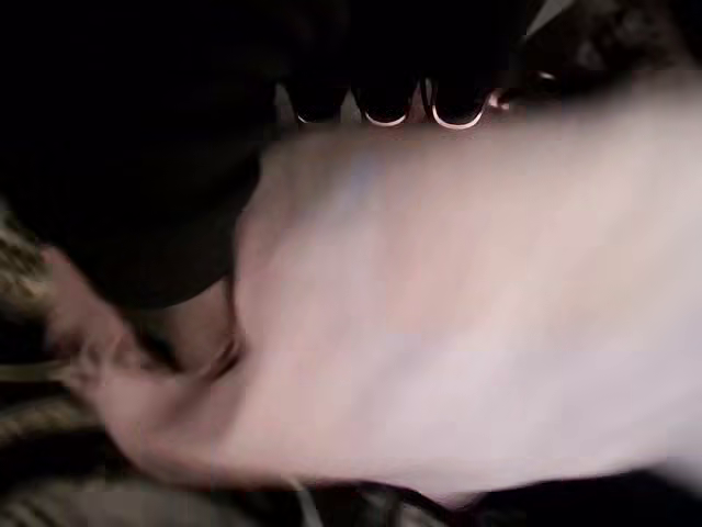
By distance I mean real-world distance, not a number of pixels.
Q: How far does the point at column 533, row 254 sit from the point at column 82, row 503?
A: 14.5 cm
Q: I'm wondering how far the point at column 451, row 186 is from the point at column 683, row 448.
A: 10.5 cm
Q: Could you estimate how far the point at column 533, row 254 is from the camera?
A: 8.8 cm
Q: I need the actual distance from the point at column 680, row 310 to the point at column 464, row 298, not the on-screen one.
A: 5.6 cm
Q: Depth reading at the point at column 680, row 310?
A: 8.9 cm
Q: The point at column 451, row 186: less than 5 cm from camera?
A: nope
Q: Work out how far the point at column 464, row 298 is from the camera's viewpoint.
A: 8.7 cm
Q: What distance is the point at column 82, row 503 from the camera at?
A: 10.1 cm
